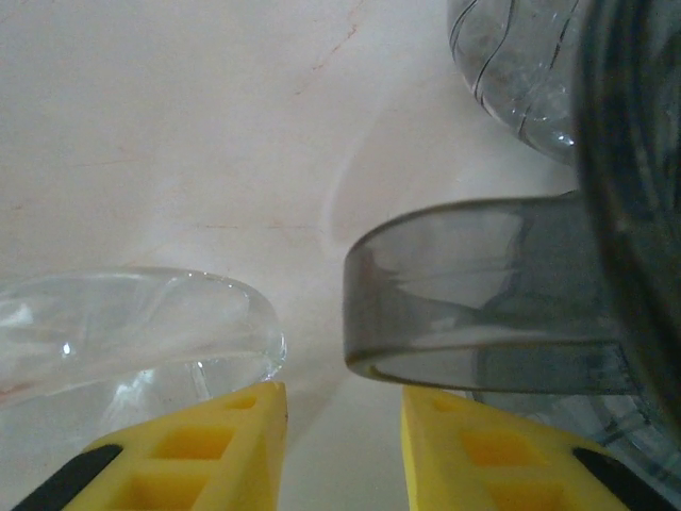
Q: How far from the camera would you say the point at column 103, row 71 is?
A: 17.6 cm
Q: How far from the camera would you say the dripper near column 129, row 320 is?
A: 13.6 cm
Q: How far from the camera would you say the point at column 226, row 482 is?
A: 5.5 cm
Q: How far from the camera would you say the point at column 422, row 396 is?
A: 8.3 cm
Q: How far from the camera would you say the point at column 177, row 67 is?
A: 16.8 cm
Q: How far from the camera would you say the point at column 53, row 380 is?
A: 13.5 cm
